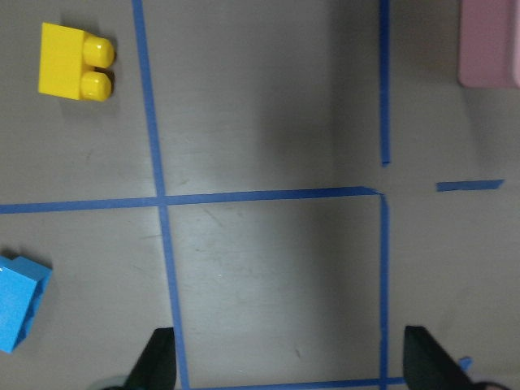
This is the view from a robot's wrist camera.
Q: By how much, and which way, is the yellow block off to the side of the gripper?
(1) 0.191 m to the left
(2) 0.191 m to the right
A: 1
Q: Depth reading at the yellow block?
(1) 0.709 m
(2) 1.437 m
(3) 0.350 m
(4) 2.911 m
A: 3
Q: Would you say the end effector should go up or down, in its camera view, to point directly at the yellow block?
(1) up
(2) down
A: 1
